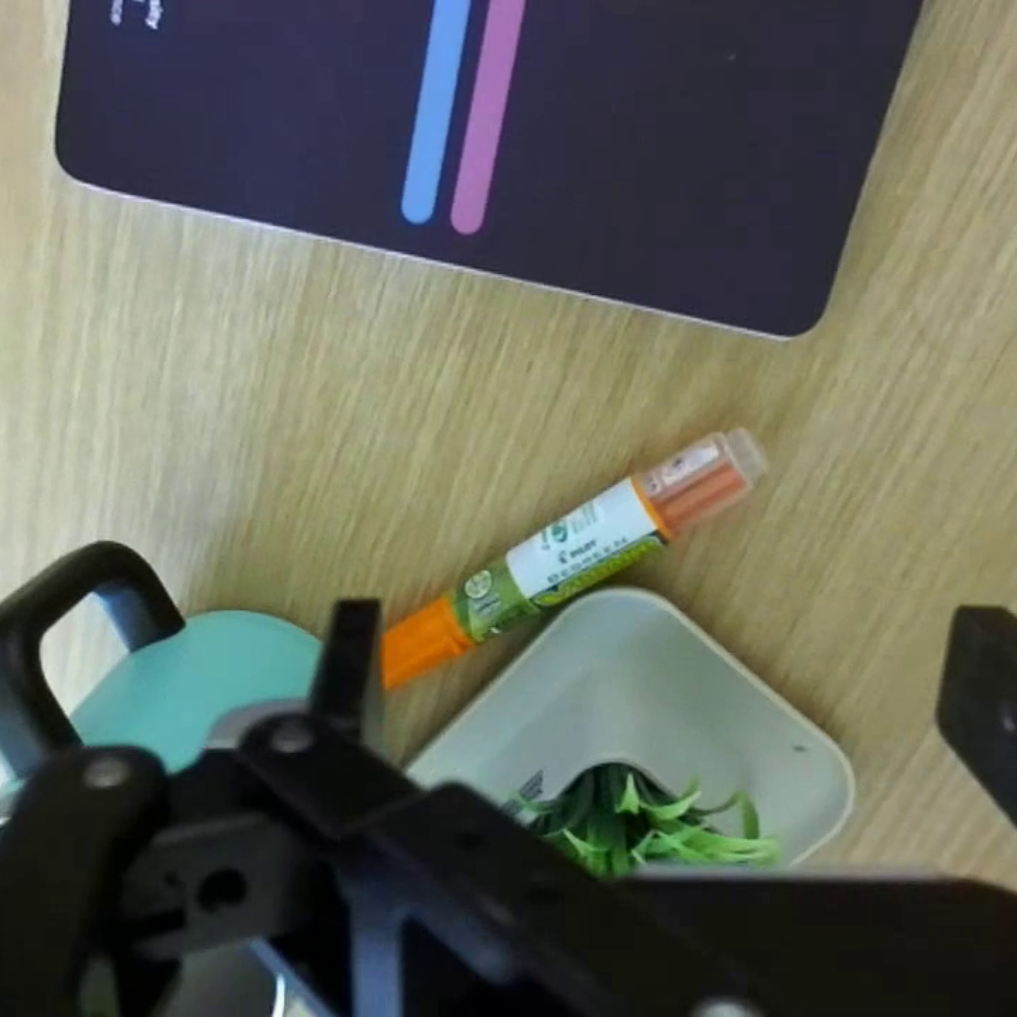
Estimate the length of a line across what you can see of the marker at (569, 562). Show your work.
Physical span ≈ 2.2 cm
Opposite edges: (549, 524), (585, 590)
Span in pixels = √((585 − 549)² + (590 − 524)²) = 75 px
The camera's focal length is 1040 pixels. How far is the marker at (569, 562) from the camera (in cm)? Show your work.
Depth = focal length × physical span ÷ span in pixels = 1040 × 2.2 ÷ 75 = 30.5 cm
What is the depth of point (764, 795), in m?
0.33
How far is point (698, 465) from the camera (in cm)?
29.1
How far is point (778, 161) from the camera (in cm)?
26.9
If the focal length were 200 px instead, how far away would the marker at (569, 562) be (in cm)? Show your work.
Depth = focal length × physical span ÷ span in pixels = 200 × 2.2 ÷ 75 = 5.9 cm
